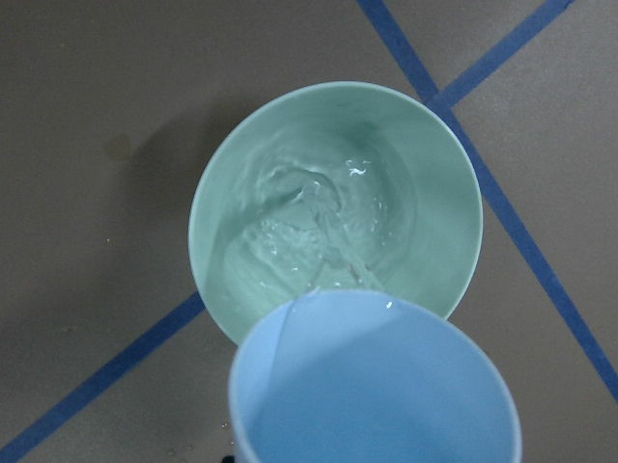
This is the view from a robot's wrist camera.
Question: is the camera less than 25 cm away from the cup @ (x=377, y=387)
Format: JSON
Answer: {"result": true}

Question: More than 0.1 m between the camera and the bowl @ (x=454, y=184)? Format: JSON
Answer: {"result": true}

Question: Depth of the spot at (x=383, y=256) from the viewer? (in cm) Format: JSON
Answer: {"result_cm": 22}

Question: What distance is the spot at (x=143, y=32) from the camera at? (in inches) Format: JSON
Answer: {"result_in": 7}

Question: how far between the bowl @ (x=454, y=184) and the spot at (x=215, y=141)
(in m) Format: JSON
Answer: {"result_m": 0.11}

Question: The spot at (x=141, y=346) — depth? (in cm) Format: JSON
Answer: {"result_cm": 21}

